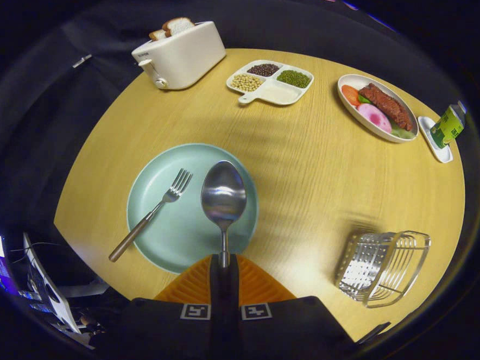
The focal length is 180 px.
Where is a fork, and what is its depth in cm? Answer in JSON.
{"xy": [151, 213], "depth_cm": 25.0}
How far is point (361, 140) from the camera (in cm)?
22.8
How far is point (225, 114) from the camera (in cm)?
30.0
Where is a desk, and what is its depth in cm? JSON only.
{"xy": [309, 164], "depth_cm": 24.0}
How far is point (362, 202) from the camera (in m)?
0.20
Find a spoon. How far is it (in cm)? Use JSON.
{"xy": [223, 197], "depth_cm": 15.7}
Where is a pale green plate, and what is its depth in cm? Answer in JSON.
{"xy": [157, 243], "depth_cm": 24.8}
